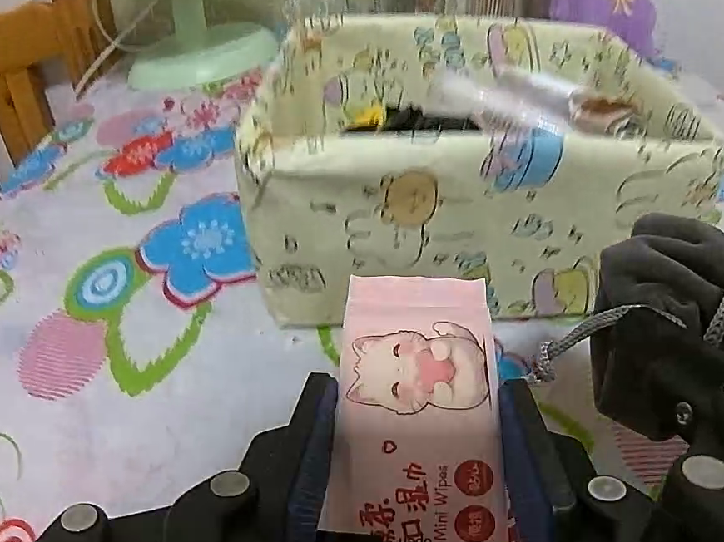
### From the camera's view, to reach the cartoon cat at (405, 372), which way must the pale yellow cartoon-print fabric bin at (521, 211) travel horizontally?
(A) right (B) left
(B)

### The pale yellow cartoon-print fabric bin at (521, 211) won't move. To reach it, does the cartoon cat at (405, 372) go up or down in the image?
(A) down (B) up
(B)

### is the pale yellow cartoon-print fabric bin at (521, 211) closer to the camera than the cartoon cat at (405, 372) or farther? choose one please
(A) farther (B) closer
(A)

